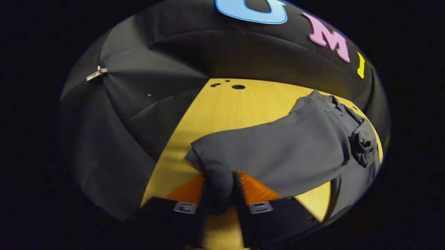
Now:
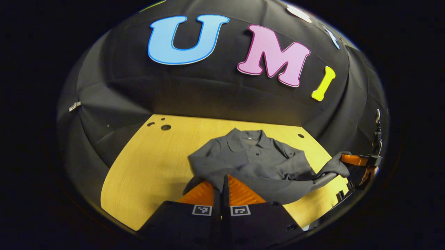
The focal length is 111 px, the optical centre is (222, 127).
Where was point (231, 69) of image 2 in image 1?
[304, 37]
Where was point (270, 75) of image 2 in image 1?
[332, 48]
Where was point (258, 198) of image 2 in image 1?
on the gripper
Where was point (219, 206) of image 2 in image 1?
on the gripper
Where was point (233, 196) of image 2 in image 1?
on the gripper
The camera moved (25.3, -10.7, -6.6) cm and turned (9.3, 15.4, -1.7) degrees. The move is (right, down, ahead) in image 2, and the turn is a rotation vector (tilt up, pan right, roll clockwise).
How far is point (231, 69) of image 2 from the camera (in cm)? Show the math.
Match in image 1: (304, 37)
Lens distortion: too large to triangulate
Depth ≈ 41.7 cm
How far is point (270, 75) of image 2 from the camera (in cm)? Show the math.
Match in image 1: (332, 48)
Lens distortion: too large to triangulate
Depth ≈ 43.0 cm
